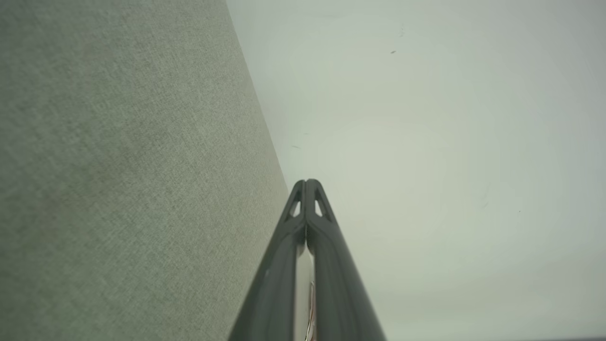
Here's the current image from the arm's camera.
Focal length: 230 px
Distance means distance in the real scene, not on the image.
- est. distance the spot at pixel (402, 46) to the spot at pixel (321, 35): 152 millimetres.
- the spot at pixel (314, 17) depth from viewpoint: 406 millimetres.
- the spot at pixel (323, 66) distance to camera: 435 millimetres.
- the spot at pixel (402, 46) distance from viewpoint: 418 millimetres.
- measured distance the spot at pixel (314, 17) to the spot at pixel (527, 15): 371 millimetres.
- distance from camera to the spot at pixel (321, 35): 416 millimetres.
